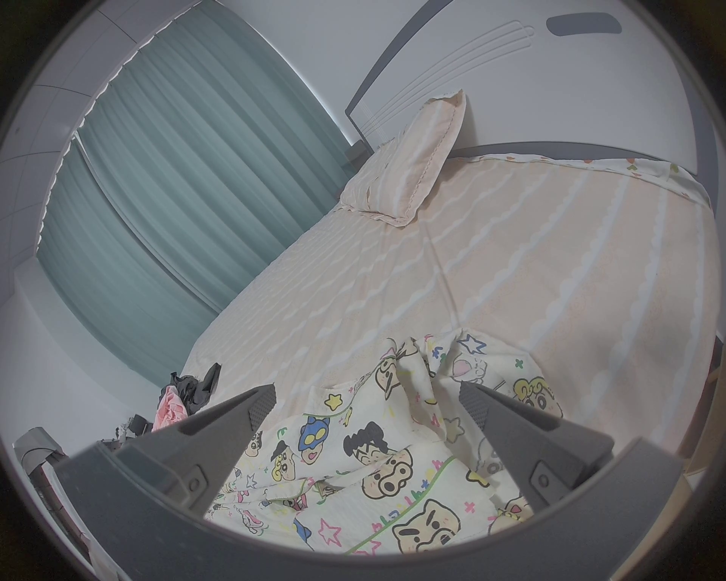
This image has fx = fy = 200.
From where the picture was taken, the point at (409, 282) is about 11.6 inches away.
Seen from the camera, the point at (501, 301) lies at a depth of 7.5 inches.
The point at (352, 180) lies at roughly 34.3 inches from the camera.
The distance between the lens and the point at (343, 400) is 8.4 inches.
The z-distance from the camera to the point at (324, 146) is 50.7 inches.
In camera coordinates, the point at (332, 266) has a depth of 20.3 inches.
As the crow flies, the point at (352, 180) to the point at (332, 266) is 23.1 inches.
